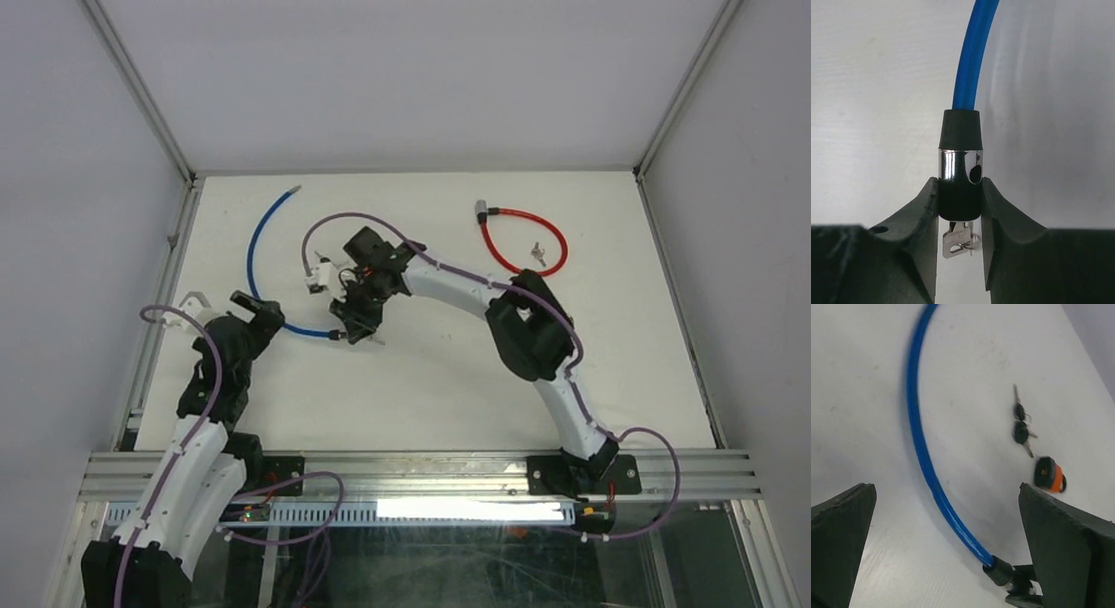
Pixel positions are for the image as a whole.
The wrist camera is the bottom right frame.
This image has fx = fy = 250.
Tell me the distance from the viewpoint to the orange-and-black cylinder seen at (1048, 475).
About 0.352 m.
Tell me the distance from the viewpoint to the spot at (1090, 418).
About 0.508 m.
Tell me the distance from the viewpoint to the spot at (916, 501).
About 0.242 m.
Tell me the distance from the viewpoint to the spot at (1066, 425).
About 0.443 m.
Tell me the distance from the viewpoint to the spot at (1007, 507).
About 0.324 m.
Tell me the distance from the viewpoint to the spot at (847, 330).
About 0.218 m.
